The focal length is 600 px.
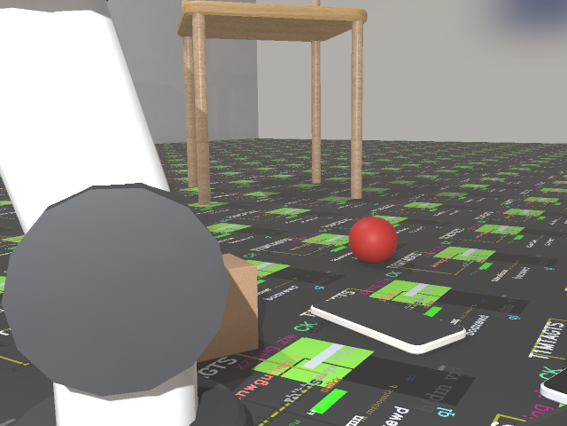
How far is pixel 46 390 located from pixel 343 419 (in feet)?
0.735

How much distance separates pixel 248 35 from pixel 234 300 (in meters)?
1.305

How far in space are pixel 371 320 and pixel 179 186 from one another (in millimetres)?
1308

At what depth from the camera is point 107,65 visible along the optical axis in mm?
288

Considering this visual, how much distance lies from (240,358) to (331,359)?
0.077 m

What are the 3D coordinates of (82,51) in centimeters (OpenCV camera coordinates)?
(-9.1, -7.4, 27.9)

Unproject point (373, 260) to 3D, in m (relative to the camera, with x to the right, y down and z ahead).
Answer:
(0.123, 0.065, 0.815)

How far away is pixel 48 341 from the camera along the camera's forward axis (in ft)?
0.898

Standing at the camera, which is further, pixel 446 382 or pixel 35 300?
pixel 446 382

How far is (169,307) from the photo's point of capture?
0.937ft

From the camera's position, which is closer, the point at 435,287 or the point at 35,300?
the point at 35,300

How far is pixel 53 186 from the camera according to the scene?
282 millimetres

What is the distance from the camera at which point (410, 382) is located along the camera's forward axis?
0.455 meters

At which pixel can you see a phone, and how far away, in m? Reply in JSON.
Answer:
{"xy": [389, 323], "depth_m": 0.562}

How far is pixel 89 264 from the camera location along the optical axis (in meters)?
0.273

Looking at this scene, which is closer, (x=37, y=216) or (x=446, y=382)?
(x=37, y=216)

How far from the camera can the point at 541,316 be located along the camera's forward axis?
59.6 cm

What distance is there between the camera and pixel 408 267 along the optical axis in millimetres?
803
